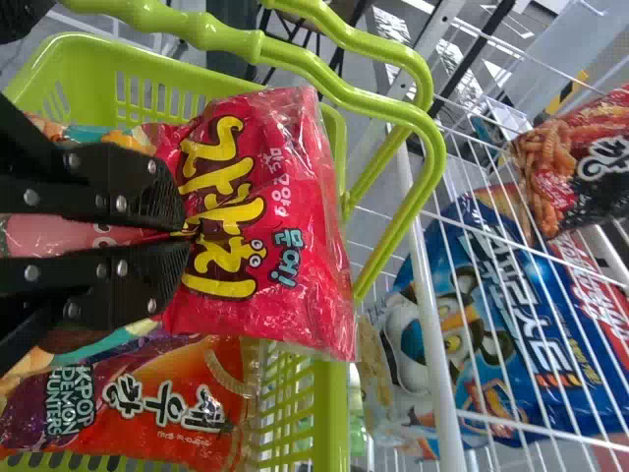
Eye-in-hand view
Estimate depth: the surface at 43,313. It's roughly 10.7cm from the lens.
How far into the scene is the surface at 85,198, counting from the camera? Maybe 11.4cm.
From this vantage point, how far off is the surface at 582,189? Close to 36.5cm.
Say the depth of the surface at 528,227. It's 39.9cm away.
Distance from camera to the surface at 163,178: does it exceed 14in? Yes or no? no
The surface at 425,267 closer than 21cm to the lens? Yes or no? no
